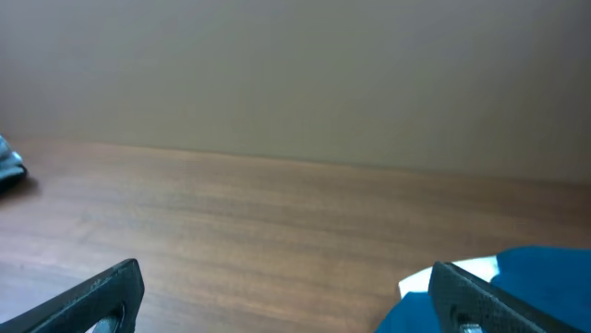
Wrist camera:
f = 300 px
Question: Gripper-frame vertical error to the navy cloth at pixel x=545, y=276? Give it in cm.
Answer: 16.8cm down in the tool frame.

Question: how far till the fingertips are even with the navy cloth at pixel x=545, y=276
Give it in cm.
Answer: Something like 17.0cm.

Question: Relative to my fingertips, how far to the side is the navy cloth at pixel x=545, y=276? Give it in cm.
Answer: Probably 26.9cm right.

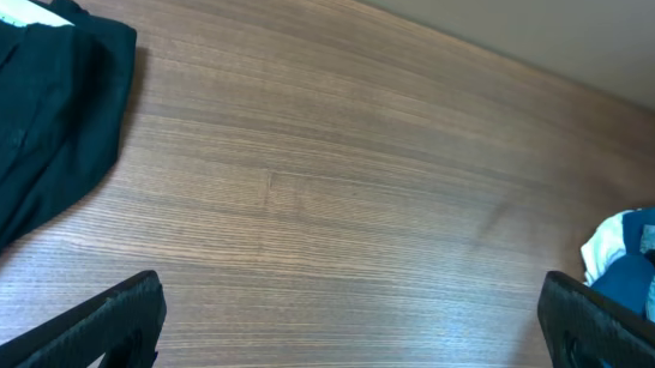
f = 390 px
Question: how far till the fingertips are even with the black garment at pixel x=50, y=73
Give it in cm.
Answer: Something like 23.5cm.

Question: Relative to my fingertips, how far to the side is the black garment at pixel x=50, y=73? Give it in cm.
Answer: Probably 24.4cm left.

